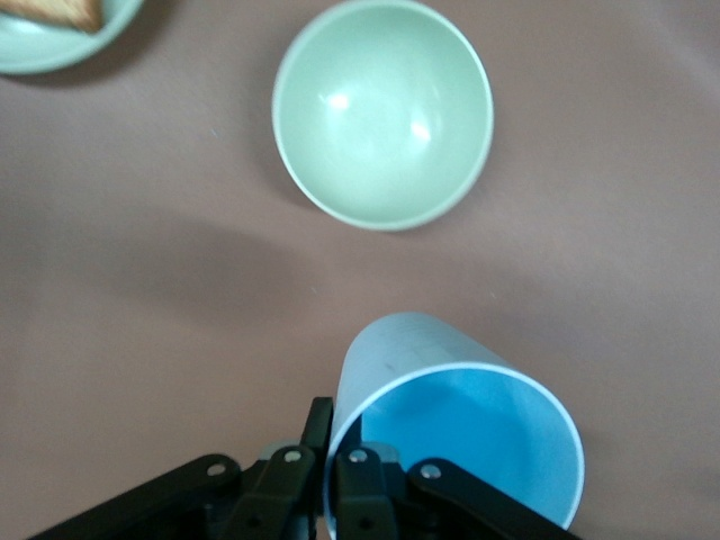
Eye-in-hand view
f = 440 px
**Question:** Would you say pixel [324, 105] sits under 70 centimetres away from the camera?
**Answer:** Yes.

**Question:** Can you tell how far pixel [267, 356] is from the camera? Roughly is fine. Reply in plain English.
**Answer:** Around 35 centimetres.

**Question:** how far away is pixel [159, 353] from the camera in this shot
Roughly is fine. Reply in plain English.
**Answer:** I'd say 34 centimetres.

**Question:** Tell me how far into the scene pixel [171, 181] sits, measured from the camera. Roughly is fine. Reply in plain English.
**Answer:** 31 centimetres.

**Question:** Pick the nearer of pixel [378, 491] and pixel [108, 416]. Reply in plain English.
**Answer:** That's pixel [378, 491].

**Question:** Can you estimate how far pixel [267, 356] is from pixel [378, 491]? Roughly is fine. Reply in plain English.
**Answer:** Around 26 centimetres, point to point.

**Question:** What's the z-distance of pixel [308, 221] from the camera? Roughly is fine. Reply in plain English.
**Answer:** Roughly 33 centimetres.

